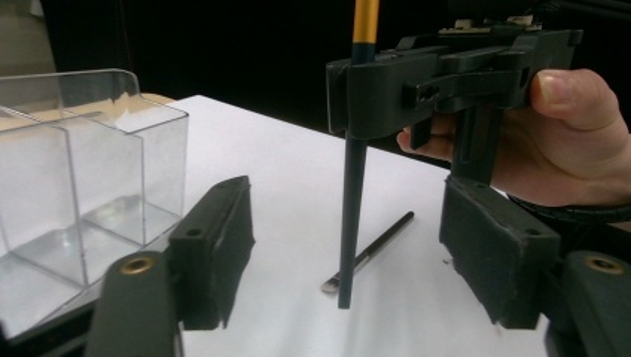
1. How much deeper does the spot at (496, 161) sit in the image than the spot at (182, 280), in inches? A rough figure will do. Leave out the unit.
5
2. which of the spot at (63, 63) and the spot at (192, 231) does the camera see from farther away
spot at (63, 63)
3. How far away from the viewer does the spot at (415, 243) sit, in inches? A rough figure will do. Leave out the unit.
12
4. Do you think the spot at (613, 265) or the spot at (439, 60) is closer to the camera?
spot at (613, 265)
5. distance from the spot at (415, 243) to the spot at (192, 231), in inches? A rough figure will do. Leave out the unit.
10
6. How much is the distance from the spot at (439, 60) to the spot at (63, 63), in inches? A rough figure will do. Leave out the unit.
52
